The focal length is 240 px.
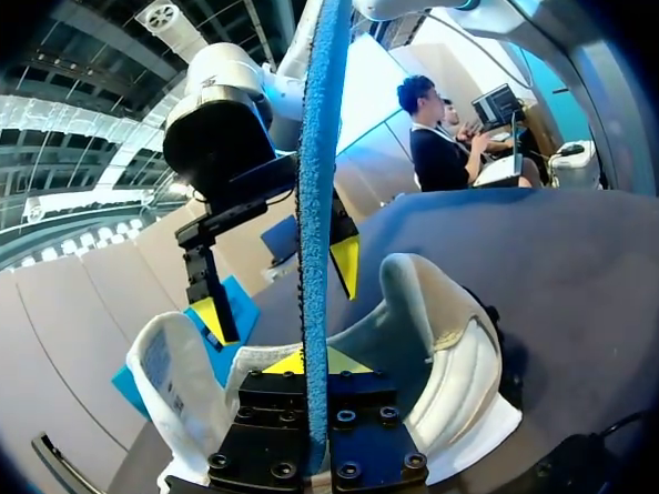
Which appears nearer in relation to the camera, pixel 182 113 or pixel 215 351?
pixel 182 113

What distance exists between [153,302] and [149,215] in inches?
233.90

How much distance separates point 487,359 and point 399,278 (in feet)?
0.186

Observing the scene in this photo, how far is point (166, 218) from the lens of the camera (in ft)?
7.054

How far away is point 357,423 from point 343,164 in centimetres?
213.6

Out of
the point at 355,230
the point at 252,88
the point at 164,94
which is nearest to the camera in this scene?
the point at 355,230

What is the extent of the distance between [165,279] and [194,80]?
2.433m

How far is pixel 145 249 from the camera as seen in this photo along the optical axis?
190.4 centimetres

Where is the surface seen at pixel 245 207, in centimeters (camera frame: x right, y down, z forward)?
(-6.3, -3.1, 16.8)

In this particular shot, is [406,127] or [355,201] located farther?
[355,201]

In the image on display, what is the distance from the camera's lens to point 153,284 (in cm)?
184.6

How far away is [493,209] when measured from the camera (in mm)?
330

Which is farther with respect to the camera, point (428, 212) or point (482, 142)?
point (482, 142)

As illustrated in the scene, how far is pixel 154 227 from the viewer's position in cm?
202.6

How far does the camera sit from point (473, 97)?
1.775 m

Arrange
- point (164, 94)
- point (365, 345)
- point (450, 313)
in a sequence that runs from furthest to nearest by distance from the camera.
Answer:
point (164, 94) → point (365, 345) → point (450, 313)

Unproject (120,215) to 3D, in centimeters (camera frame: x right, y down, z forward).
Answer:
(-636.8, -106.8, 502.0)

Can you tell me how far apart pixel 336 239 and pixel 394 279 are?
49mm

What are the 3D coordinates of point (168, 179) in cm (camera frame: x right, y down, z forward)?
(-531.4, -233.7, 623.5)

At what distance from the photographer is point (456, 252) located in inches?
11.86

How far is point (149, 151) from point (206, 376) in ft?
25.120

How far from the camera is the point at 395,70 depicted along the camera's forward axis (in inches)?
50.73

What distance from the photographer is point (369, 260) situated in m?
0.499
